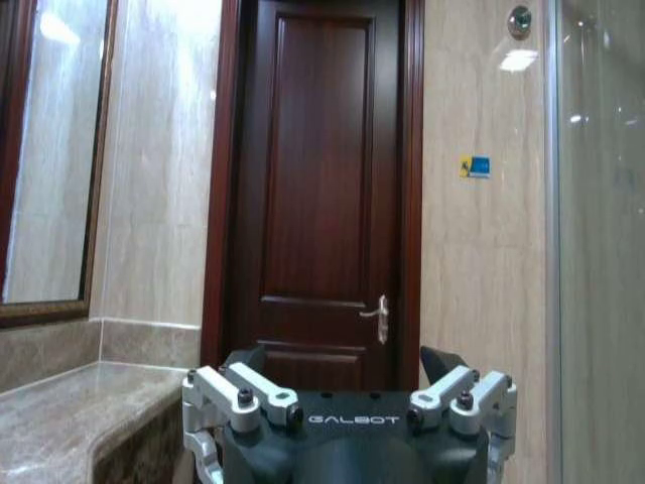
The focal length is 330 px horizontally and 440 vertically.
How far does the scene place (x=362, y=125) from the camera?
1.390m

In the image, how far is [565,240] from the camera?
125.5 centimetres

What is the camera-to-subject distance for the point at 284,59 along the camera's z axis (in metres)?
1.405

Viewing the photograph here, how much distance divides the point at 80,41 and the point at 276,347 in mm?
1186

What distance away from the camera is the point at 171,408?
39.98 inches

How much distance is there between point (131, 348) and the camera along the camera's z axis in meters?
1.172

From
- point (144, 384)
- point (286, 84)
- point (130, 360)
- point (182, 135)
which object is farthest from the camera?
point (286, 84)

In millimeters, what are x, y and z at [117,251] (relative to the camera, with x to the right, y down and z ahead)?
(-795, 30, 1220)

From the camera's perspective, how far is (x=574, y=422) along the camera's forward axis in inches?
47.43

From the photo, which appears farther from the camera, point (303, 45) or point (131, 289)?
point (303, 45)

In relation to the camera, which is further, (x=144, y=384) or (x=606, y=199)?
(x=606, y=199)

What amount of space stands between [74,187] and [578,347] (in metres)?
1.975

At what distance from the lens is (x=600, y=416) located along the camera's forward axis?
1209mm

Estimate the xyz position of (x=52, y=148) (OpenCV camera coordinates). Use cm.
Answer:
(-106.1, -26.4, 124.7)

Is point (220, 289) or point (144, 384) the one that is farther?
point (220, 289)

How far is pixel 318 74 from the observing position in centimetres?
140.5

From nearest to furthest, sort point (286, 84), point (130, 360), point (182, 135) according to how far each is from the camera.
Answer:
point (130, 360), point (182, 135), point (286, 84)

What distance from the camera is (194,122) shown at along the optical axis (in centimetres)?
128.5

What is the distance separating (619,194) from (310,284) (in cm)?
120.9

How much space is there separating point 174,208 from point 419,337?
3.251ft

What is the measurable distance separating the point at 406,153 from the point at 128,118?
1096mm

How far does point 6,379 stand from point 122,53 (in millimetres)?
944

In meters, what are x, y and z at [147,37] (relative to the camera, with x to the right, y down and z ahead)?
(-0.729, -0.610, 1.308)
